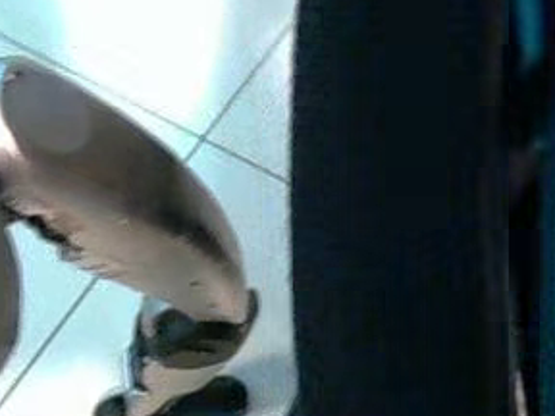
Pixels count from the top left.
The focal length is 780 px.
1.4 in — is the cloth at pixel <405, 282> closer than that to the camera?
Nope.
